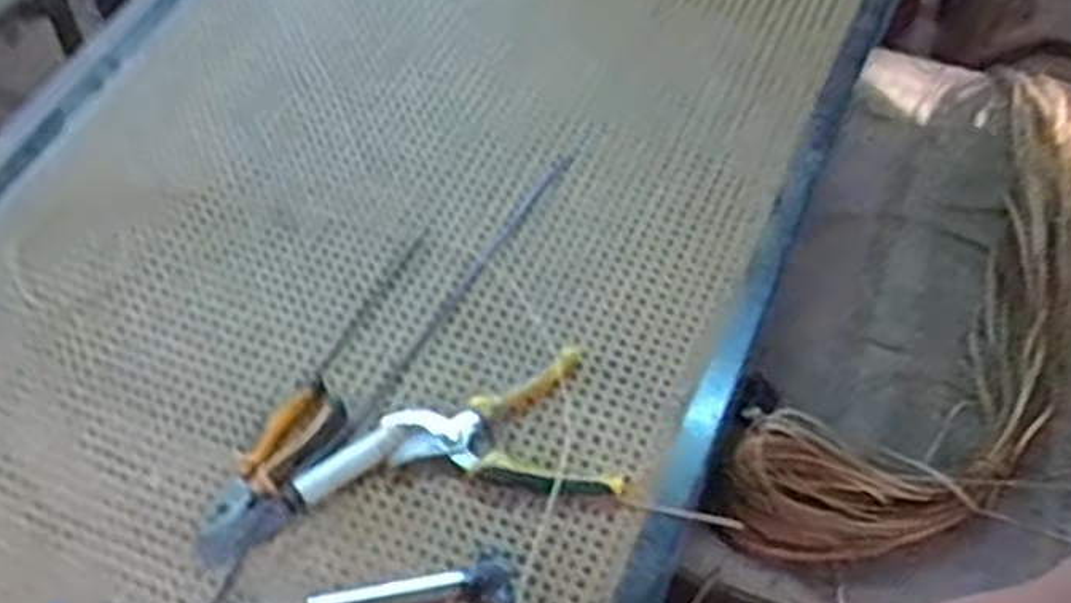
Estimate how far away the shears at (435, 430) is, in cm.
83.6
